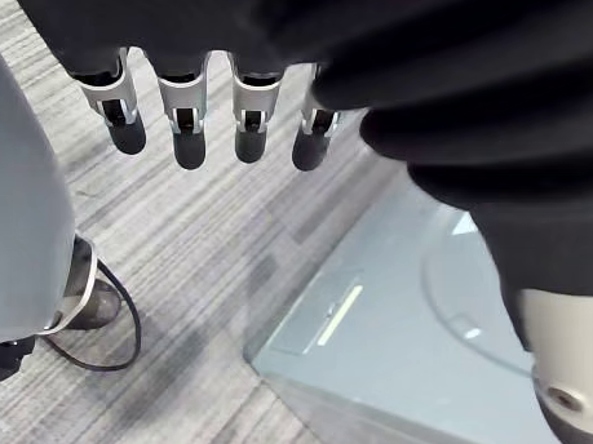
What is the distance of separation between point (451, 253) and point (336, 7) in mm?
432

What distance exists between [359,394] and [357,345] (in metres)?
0.070

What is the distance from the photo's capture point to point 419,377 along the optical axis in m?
0.360

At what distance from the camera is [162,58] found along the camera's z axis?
0.281 ft

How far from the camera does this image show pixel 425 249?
0.496m

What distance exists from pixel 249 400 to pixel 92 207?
339mm

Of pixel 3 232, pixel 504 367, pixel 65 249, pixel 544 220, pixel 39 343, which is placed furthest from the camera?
pixel 39 343

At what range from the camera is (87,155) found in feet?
1.685

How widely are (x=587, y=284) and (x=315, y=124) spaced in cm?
9.1

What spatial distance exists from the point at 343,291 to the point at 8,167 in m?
0.509

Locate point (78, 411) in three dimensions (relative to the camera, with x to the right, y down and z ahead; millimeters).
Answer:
(-258, 224, 445)

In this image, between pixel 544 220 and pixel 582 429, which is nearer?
pixel 544 220

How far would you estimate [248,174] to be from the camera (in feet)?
2.021

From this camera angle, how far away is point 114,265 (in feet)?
1.624

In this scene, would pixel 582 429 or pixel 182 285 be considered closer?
pixel 582 429

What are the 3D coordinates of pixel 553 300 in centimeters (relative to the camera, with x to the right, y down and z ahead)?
(5.1, 1.5, 8.3)

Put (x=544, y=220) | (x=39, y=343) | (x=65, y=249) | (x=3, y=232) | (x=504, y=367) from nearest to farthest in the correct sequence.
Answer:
(x=544, y=220), (x=3, y=232), (x=65, y=249), (x=504, y=367), (x=39, y=343)

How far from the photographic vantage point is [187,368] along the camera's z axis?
0.510 metres

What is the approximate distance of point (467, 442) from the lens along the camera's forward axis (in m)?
0.298

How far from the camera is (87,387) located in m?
0.454

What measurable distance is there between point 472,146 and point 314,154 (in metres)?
0.096

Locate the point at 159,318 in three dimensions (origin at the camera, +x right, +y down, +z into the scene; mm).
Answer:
(-182, 128, 506)

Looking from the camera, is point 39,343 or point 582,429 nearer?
point 582,429
